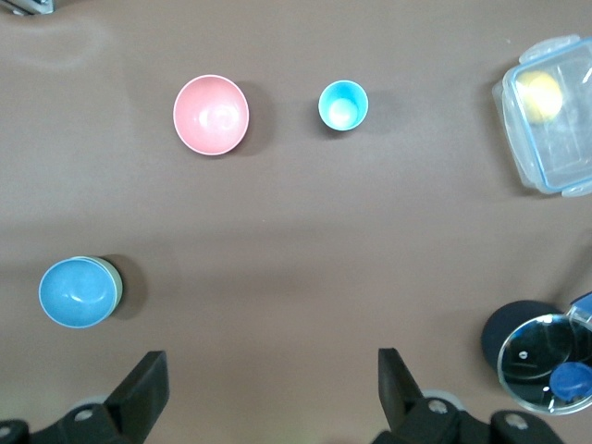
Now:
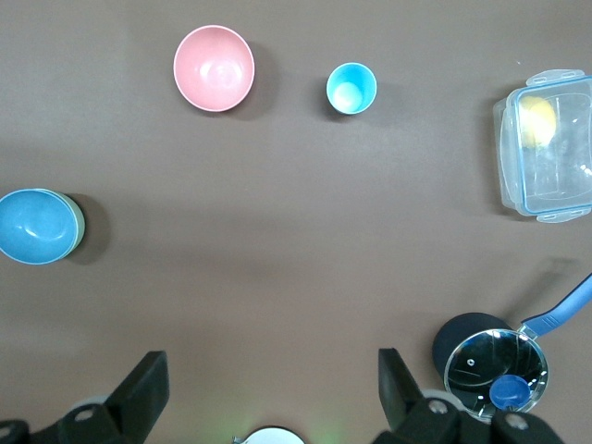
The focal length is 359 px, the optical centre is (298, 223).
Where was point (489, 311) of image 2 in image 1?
[534, 297]
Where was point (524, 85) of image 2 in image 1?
[517, 63]
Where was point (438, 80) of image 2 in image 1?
[429, 76]
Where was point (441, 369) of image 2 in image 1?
[494, 365]
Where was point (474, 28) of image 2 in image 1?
[455, 18]
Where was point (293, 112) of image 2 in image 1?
[293, 138]
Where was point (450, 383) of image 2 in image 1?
[506, 378]
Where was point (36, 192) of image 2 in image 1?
[74, 261]
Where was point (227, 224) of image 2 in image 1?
[251, 257]
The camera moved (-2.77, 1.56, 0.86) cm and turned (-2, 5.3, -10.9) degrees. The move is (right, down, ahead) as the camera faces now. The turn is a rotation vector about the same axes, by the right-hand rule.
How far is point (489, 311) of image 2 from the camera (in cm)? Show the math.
Match in image 1: (534, 297)
Lens distortion: small
With the camera's turn undone = (534, 297) rotated by (2, -5.3, 10.9) degrees = (472, 318)
Parallax in x = 472 - 489 = -17 px
Pixels from centre = 472 - 298 = 174 px
Depth = (focal length · move right - pixels from centre · move ahead) / parallax = (359 · (-2.77) - 174 · 0.86) / (-17) = (-994.43 - 149.64) / (-17) = -1144.07 / (-17) = 67.3 cm
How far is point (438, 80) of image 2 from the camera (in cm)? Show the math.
Match in image 1: (429, 76)
Lens distortion: small
With the camera's turn undone = (429, 76) rotated by (2, -5.3, 10.9) degrees = (420, 90)
Parallax in x = 420 - 438 = -18 px
Pixels from centre = 420 - 298 = 122 px
Depth = (focal length · move right - pixels from centre · move ahead) / parallax = (359 · (-2.77) - 122 · 0.86) / (-18) = (-994.43 - 104.92) / (-18) = -1099.35 / (-18) = 61.1 cm
